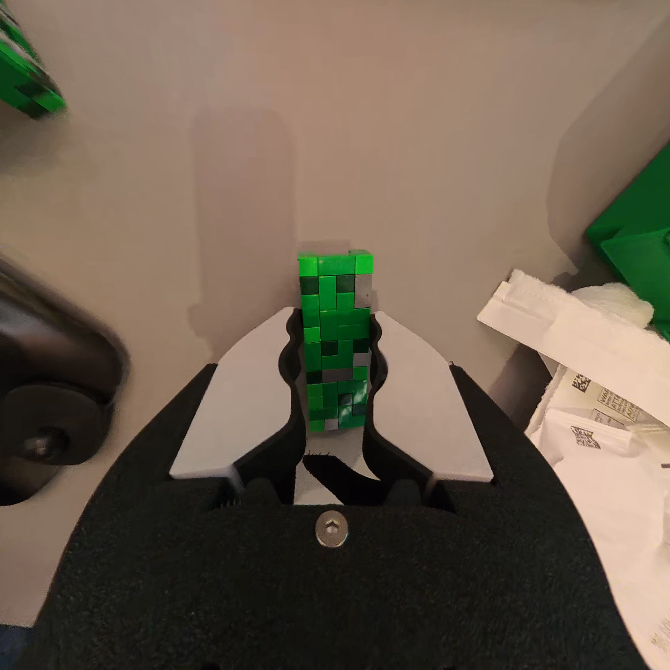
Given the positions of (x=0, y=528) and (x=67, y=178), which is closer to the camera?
(x=67, y=178)

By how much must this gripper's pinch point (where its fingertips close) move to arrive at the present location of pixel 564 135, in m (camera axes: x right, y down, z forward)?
(0.127, -0.101, 0.013)

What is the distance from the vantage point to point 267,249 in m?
0.15

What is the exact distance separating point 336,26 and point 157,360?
7.47 inches

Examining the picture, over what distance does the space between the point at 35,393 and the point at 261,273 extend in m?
0.12

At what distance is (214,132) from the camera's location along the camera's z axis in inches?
5.39

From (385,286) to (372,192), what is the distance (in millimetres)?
51

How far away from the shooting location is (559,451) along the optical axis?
14.5cm

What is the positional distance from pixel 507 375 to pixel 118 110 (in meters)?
0.25

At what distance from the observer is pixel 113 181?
0.446 ft

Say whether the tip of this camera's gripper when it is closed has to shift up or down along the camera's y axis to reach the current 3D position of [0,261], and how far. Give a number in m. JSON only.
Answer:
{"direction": "up", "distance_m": 0.026}

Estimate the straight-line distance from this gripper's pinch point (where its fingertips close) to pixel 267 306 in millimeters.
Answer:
40

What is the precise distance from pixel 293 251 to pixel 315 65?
3.46 inches

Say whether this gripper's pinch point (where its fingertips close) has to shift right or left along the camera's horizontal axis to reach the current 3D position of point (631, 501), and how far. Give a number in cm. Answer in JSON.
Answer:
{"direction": "right", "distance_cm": 14.9}

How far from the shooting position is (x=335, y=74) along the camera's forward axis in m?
0.14

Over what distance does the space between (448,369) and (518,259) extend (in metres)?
0.12

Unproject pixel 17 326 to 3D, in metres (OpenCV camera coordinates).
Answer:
(-0.149, -0.004, 0.132)

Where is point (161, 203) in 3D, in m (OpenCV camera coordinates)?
(-0.087, -0.065, 0.140)

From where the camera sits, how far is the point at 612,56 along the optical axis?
0.494ft

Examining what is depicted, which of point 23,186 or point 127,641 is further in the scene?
point 23,186

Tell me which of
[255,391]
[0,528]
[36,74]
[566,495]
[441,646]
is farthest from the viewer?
[0,528]

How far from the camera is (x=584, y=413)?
154 millimetres

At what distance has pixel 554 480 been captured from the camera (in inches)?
2.41

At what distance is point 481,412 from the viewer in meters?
0.08

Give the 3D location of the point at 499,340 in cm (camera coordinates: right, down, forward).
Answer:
(10.3, 0.3, 17.6)

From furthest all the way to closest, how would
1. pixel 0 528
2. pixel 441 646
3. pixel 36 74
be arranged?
pixel 0 528 → pixel 36 74 → pixel 441 646
